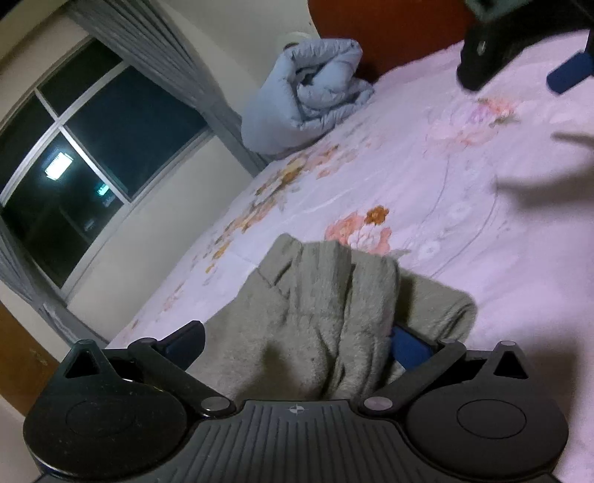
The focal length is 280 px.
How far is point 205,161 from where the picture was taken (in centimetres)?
167.9

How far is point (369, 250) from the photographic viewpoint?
28.3 cm

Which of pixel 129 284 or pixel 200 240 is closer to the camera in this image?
pixel 200 240

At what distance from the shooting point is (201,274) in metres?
0.707

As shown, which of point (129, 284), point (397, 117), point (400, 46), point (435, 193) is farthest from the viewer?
point (129, 284)

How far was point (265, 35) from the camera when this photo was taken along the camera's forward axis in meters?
1.220

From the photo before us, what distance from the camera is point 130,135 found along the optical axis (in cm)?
148.9

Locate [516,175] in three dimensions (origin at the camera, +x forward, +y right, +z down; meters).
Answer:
(0.193, 0.204, -0.078)

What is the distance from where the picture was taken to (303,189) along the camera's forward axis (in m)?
0.599

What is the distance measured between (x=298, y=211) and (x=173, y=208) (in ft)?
4.519

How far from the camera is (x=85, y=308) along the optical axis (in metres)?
1.418

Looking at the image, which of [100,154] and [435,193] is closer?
[435,193]

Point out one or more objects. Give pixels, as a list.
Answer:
- grey pants (326, 315)

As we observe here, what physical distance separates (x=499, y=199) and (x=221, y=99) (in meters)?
1.858

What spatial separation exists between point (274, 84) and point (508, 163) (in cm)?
83.0

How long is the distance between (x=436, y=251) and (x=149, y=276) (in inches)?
68.26

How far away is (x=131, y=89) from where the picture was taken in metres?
1.413

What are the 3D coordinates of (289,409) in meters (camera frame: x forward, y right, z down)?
(0.061, -0.002, 0.037)
